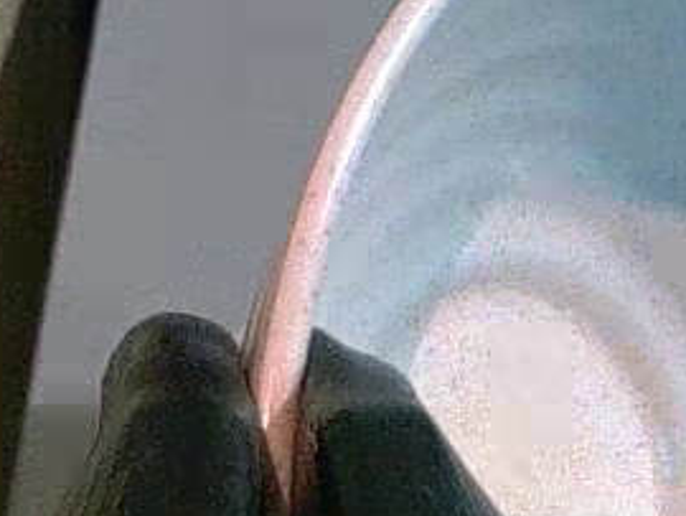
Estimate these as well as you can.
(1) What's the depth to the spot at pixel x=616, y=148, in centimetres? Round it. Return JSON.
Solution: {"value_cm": 15}
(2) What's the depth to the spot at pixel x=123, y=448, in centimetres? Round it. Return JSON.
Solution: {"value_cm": 7}
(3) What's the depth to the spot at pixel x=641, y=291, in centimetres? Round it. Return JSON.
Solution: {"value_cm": 16}
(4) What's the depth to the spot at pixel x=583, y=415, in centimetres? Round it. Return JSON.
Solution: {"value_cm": 16}
